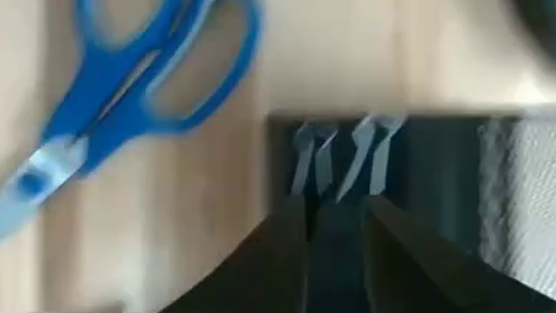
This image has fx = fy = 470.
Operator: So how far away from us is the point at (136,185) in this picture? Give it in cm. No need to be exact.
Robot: About 20 cm
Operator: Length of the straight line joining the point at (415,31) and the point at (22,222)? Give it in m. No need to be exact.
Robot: About 0.19 m
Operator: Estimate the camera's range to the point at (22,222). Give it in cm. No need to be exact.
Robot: About 18 cm
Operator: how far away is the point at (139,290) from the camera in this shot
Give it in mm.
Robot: About 204 mm
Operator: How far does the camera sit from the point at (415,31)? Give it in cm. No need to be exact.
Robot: About 22 cm
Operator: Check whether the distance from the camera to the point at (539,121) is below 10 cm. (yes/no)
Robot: No
